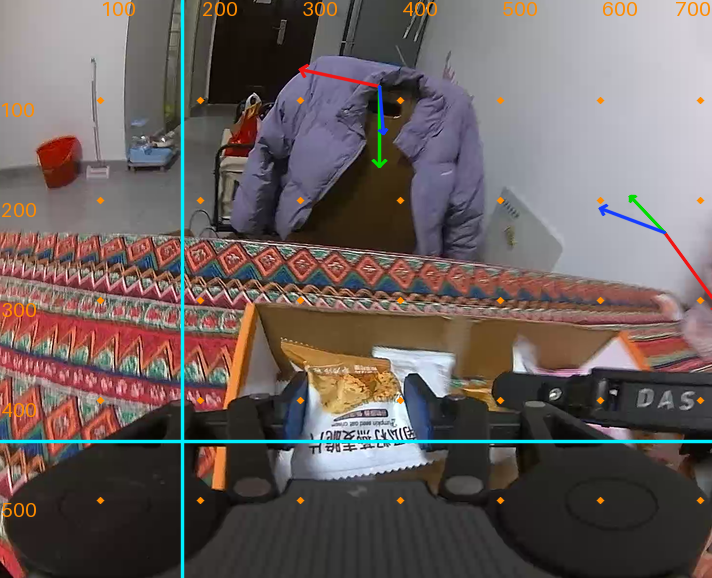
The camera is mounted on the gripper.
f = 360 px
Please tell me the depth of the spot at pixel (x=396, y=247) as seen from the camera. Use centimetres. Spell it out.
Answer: one hundred five centimetres
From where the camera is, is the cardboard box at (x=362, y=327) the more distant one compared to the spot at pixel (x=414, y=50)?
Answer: no
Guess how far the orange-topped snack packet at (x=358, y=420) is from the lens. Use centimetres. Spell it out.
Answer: twelve centimetres
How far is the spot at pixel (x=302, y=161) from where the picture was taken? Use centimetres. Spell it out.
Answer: ninety-one centimetres
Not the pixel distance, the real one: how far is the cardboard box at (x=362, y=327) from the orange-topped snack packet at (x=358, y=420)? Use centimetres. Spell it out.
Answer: twelve centimetres
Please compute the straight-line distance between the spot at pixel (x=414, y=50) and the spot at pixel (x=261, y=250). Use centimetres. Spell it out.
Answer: two hundred fifty-six centimetres
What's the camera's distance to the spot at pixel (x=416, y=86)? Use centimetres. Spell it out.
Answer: eighty-one centimetres
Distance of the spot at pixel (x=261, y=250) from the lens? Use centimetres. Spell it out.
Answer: thirty-seven centimetres
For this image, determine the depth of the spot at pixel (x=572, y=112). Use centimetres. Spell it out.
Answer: eighty-nine centimetres
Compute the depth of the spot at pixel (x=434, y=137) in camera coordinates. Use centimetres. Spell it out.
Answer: eighty-six centimetres
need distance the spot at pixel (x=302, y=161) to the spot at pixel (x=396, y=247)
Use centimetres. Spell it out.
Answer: thirty-seven centimetres
